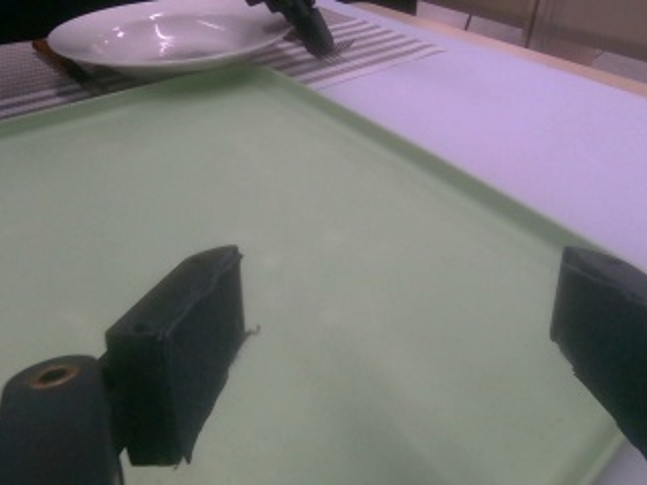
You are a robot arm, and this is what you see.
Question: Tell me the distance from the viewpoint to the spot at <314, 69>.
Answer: 43.1 centimetres

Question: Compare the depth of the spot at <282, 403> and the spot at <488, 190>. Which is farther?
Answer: the spot at <488, 190>

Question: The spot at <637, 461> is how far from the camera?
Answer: 15.2 centimetres

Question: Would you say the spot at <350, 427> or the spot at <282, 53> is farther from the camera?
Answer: the spot at <282, 53>

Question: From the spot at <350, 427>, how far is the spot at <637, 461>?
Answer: 10.7 centimetres

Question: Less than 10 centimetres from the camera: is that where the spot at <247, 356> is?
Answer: no

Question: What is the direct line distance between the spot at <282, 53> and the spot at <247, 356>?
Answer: 36.4 centimetres

